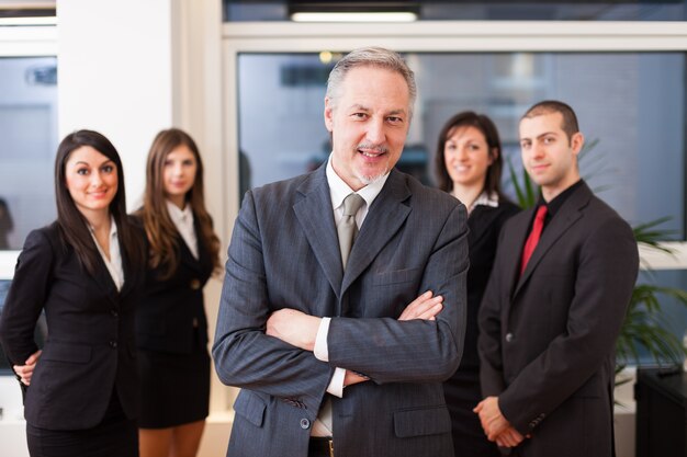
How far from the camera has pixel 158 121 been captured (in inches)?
141

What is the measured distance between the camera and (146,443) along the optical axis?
329cm

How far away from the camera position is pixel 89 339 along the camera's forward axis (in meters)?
2.60

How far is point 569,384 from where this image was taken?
2432 millimetres

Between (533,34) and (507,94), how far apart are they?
0.36 metres

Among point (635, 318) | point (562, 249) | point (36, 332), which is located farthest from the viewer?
point (635, 318)

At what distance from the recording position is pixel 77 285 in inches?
101

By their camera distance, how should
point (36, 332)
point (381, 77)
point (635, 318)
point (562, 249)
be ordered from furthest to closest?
point (635, 318), point (36, 332), point (562, 249), point (381, 77)

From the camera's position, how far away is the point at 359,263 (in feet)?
5.75

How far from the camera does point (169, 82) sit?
3572 millimetres

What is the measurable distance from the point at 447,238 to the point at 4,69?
2904mm

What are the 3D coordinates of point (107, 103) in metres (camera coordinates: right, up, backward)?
(-1.16, 0.61, -3.55)

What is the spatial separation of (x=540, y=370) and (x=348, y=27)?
2399 mm

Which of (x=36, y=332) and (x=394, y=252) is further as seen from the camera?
(x=36, y=332)

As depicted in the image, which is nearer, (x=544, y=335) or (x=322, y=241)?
(x=322, y=241)

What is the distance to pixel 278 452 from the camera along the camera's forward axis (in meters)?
1.73

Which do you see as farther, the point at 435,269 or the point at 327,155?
the point at 327,155

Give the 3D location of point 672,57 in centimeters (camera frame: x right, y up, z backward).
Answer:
(193, 100, -423)

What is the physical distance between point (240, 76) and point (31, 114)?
1.16 metres

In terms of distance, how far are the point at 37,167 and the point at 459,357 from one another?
2907mm

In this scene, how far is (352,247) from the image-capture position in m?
1.80

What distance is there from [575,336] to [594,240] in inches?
13.1

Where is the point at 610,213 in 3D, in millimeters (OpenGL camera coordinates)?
(928, 53, -2512)
